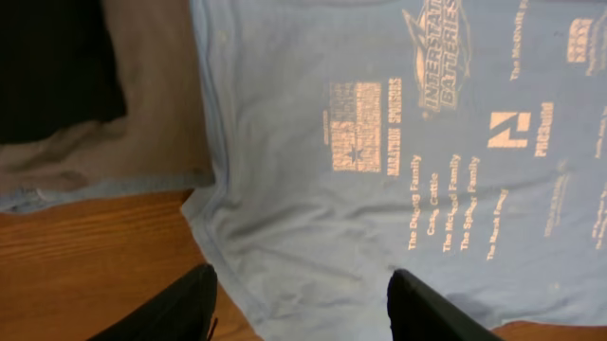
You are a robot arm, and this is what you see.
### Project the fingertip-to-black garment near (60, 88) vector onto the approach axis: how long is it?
134 mm

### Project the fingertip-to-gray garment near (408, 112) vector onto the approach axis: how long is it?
235 mm

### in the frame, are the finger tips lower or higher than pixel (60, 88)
lower

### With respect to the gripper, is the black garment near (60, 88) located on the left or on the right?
left

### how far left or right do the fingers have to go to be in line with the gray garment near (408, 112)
right: 105 mm

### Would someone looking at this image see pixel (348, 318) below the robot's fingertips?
yes

